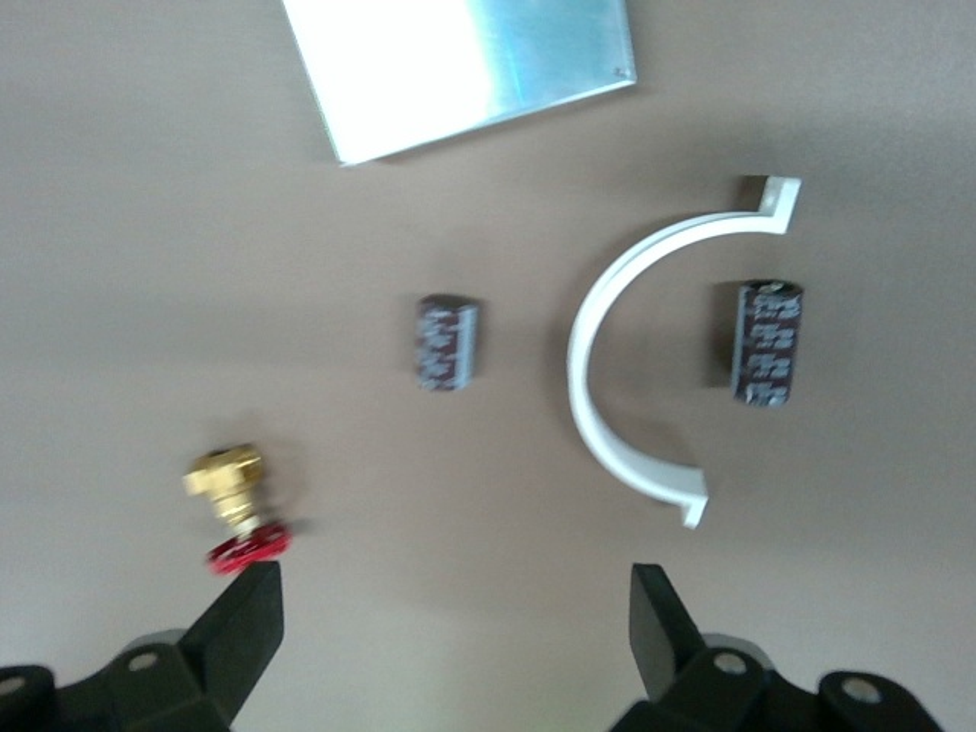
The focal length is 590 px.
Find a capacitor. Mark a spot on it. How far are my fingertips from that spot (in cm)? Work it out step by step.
Where the fingertips would meet: at (455, 596), depth ~ 16.4 cm
Capacitor: at (770, 304), depth ~ 28.8 cm
Forward = object depth - fingertip depth = 28.8 - 16.4 = 12.4 cm
Right of the fingertips ~ 14.7 cm
Down from the fingertips ~ -9.6 cm
Total distance = sqrt(forward**2 + right**2 + down**2) = sqrt(12.4**2 + 14.7**2 + (-9.6)**2) = 21.5 cm
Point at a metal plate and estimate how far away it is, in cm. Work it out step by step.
Location: (407, 75)
Edge pixels: (311, 81), (633, 81)
Apparent size = 633 - 311 = 322 px
Physical size ~ 13.5 cm
Depth = focal length * physical size / apparent size = 590 * 13.5 / 322 = 24.7 cm
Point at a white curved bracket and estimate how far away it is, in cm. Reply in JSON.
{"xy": [665, 481], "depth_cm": 34.4}
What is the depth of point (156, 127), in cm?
29.8
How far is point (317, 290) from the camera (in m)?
0.330
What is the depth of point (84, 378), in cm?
36.3
